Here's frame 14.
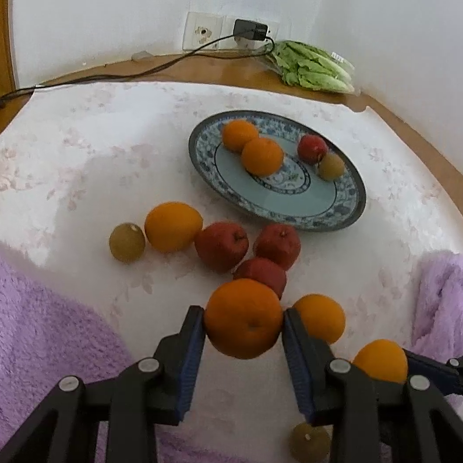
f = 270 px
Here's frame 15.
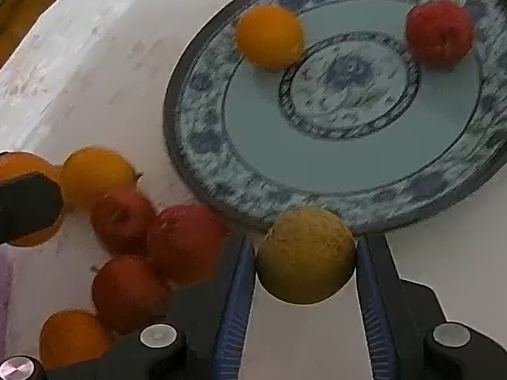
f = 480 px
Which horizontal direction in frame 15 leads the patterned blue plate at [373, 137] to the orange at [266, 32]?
left
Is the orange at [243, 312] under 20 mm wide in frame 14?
No
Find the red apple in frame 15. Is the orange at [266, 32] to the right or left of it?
left
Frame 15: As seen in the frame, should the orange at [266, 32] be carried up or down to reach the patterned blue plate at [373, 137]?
down
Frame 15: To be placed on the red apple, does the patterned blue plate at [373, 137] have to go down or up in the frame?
up
